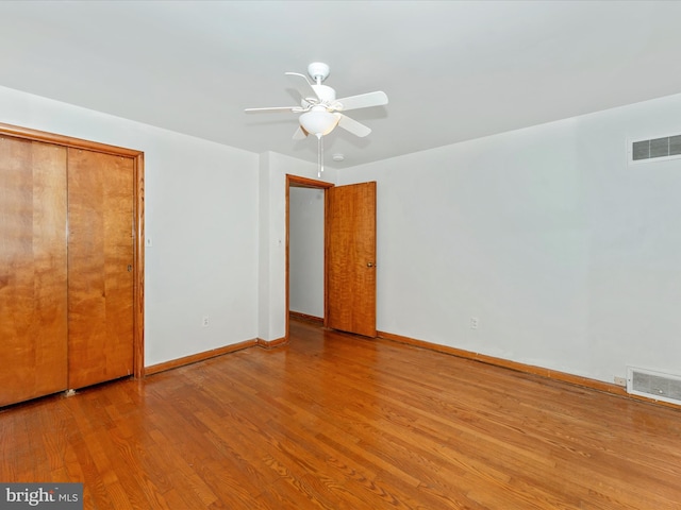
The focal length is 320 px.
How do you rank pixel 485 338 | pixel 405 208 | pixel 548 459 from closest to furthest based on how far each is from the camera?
pixel 548 459
pixel 485 338
pixel 405 208

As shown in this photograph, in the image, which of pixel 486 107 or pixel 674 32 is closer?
pixel 674 32

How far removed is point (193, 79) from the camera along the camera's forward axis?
2166mm

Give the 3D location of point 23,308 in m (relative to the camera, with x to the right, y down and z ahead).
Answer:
(-2.45, 0.42, 2.47)

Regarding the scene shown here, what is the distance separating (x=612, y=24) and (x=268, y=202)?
321cm

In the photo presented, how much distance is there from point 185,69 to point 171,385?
255 centimetres

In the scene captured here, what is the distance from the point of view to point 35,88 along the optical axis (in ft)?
7.69

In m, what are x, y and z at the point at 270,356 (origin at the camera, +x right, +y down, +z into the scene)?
(-0.78, 1.14, 3.57)

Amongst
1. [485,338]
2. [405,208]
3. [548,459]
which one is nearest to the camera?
[548,459]

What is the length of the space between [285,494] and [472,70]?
2.69 m

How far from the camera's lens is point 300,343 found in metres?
4.04

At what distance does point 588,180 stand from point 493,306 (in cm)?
144

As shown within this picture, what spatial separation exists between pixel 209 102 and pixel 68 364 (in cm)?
247

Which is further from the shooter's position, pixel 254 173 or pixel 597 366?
pixel 254 173

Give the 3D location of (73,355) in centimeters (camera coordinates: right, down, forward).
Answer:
(-225, 85, 269)

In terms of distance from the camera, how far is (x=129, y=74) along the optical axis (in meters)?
2.13

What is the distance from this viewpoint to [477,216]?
345 centimetres

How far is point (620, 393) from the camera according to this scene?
2654 millimetres

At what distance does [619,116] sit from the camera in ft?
8.71

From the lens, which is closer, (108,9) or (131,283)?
(108,9)

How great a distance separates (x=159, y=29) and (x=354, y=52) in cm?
105

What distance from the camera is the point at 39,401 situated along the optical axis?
2.55m

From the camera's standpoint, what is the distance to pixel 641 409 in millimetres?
2436
